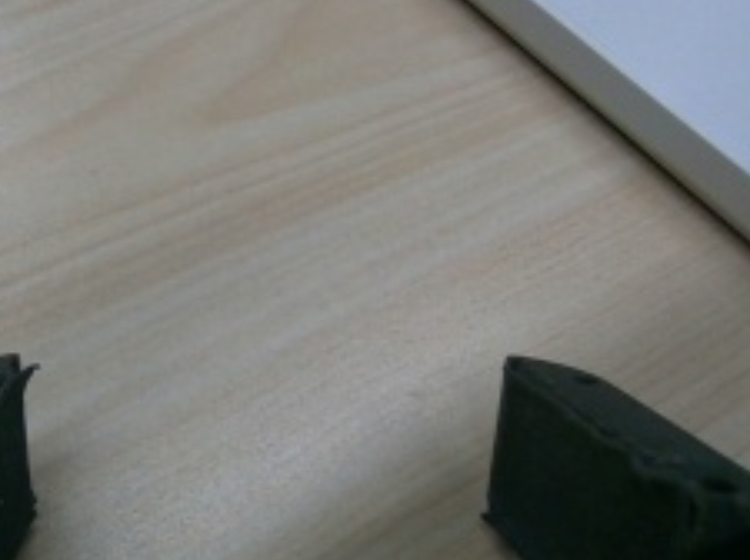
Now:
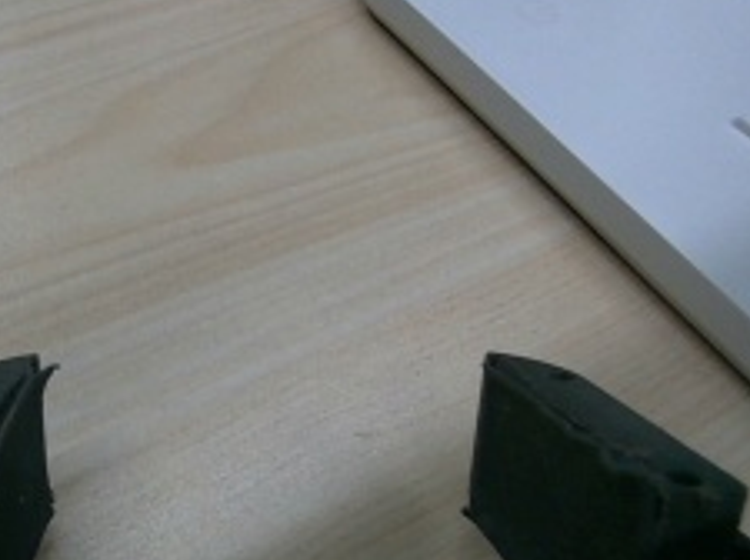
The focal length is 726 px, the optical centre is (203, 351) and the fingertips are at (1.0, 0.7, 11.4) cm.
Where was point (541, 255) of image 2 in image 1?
[603, 195]
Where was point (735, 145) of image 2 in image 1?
out of view
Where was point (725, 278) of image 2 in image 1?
out of view
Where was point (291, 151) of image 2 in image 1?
[328, 100]
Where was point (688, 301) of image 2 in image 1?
out of view
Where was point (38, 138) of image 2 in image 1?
[64, 103]
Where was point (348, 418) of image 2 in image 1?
[398, 377]
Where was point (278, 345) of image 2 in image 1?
[321, 303]
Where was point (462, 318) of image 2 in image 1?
[517, 267]
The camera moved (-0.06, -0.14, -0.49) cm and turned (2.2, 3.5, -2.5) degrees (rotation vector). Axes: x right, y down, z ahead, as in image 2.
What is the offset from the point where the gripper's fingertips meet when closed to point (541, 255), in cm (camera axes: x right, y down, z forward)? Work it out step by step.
In image 1: (603, 195)
Lens distortion: small
Corrected for the turn = (603, 195) rotated by (-2.2, -3.5, 2.5) degrees = (550, 244)
Shift in y = 244 - 255 = -11 px
Pixels from centre = 244 - 351 = -107 px
Depth = (focal length * move down - pixels from centre * move ahead) / shift = (726 * (-0.14) - (-107) * (-0.49)) / (-11) = (-101.64 - 52.43) / (-11) = -154.07 / (-11) = 14.0 cm
Right of the camera = (x - centre x) * depth / focal length = (541 - 203) * 14.0 / 726 = 6.5 cm
Down from the camera = (y - centre y) * depth / focal length = (255 - 351) * 14.0 / 726 = -1.9 cm
From the fingertips = (right, down, depth) - fingertips = (6.5, -1.9, 14.0) - (1.0, 0.7, 11.4) = (5.5, -2.6, 2.6) cm
Between the fingers? no
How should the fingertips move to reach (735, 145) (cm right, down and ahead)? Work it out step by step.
In image 1: out of view, so can't triangulate
Depth: about 14.7 cm
Right of the camera = (x - centre x) * depth / focal length = (735 - 203) * 14.7 / 726 = 10.8 cm
Down from the camera = (y - centre y) * depth / focal length = (145 - 351) * 14.7 / 726 = -4.2 cm
From the fingertips = (right, down, depth) - fingertips = (10.8, -4.2, 14.7) - (1.0, 0.7, 11.4) = (9.8, -4.9, 3.3) cm
Between the fingers? no
